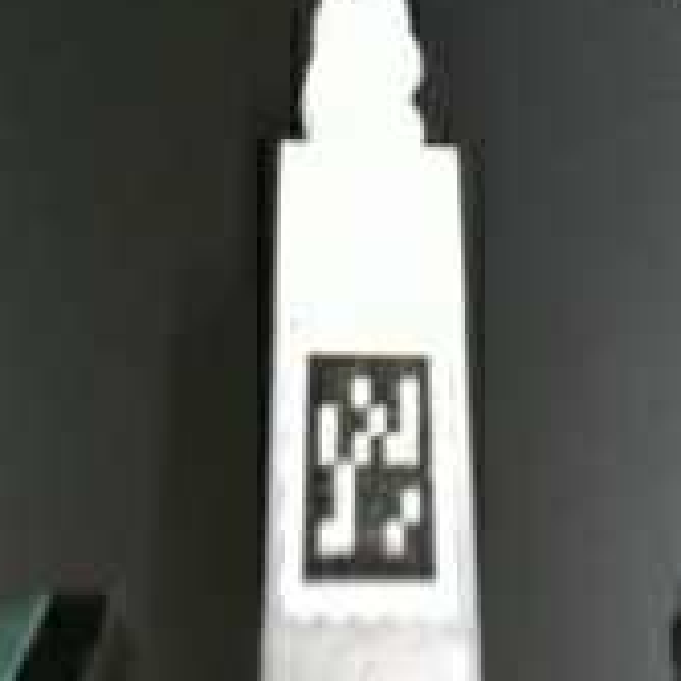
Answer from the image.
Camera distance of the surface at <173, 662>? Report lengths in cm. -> 11.9
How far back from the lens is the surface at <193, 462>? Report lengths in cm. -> 12.8
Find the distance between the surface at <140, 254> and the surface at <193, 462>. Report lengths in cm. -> 2.9
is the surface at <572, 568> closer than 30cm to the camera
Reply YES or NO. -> YES.
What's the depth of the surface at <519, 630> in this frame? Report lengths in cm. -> 12.3
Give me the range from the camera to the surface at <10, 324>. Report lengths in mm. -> 133
